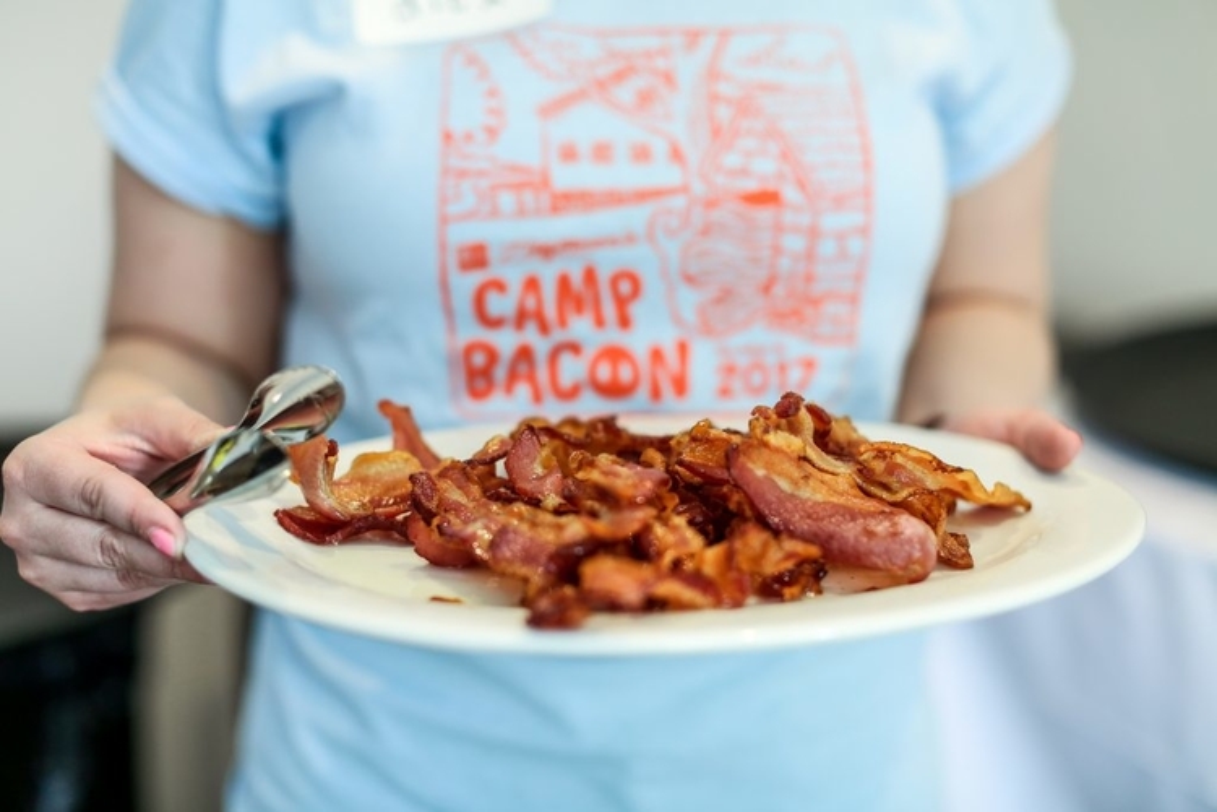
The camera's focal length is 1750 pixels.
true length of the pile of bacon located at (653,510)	253 mm
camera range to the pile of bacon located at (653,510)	577 mm
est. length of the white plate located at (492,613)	288 mm
